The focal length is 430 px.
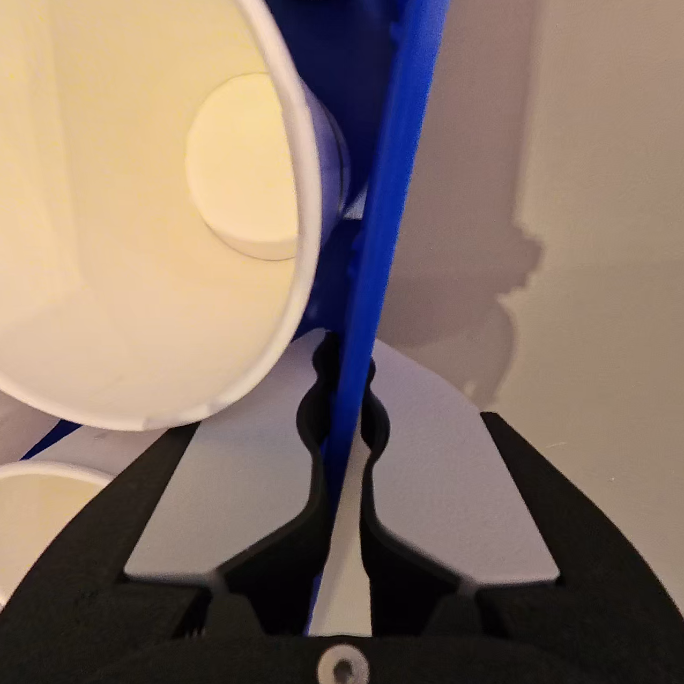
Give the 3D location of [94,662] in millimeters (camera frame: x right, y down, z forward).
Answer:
(-30, 39, 50)

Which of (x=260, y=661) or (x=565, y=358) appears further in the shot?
(x=565, y=358)

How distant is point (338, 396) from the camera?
9.9 centimetres

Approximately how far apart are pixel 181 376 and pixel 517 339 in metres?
0.140

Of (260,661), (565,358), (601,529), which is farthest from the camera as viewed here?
(565,358)

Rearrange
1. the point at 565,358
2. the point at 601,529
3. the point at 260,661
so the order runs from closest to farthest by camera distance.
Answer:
the point at 260,661
the point at 601,529
the point at 565,358

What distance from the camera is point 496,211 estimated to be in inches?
6.44

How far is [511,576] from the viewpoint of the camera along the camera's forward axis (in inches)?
2.37

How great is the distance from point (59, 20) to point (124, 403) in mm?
74

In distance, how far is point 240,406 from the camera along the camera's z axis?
9.4cm

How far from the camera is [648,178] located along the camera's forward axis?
5.92 inches

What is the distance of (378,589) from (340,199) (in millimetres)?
110

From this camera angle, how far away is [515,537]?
0.216 feet

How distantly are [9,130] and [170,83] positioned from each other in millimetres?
38

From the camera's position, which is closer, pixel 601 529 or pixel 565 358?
pixel 601 529

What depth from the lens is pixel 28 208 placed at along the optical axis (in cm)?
10.3

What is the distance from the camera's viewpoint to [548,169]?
155 mm

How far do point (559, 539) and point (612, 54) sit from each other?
14.9 centimetres

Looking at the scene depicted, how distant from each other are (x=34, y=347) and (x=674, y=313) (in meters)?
0.206

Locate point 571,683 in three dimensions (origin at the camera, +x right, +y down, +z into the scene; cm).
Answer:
(2.6, 3.8, 4.5)

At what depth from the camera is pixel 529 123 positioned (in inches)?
5.96

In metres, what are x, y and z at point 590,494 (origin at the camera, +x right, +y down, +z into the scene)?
(0.121, 0.075, 0.203)
